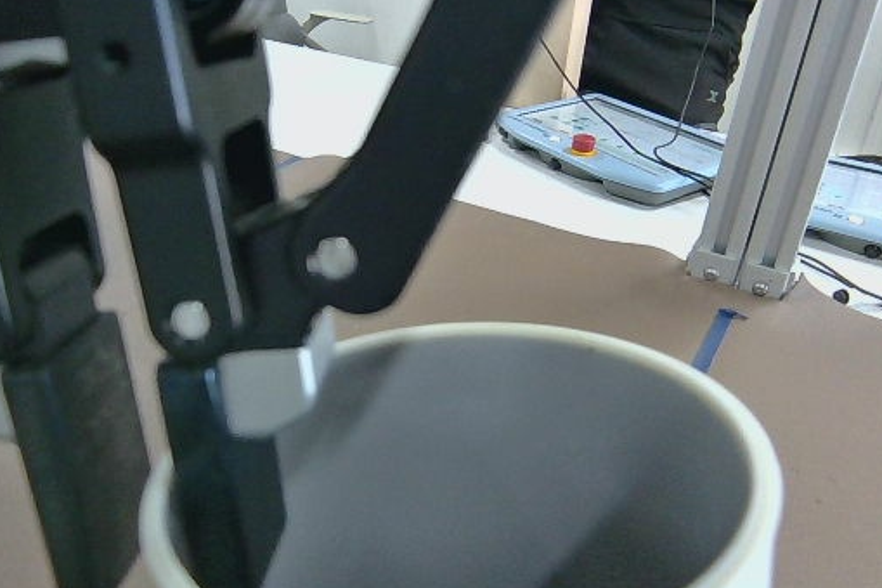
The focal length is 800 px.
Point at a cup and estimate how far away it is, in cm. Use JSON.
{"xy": [522, 500], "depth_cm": 15.0}
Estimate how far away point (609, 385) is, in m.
0.137
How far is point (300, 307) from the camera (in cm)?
10.1
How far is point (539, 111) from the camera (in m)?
1.140
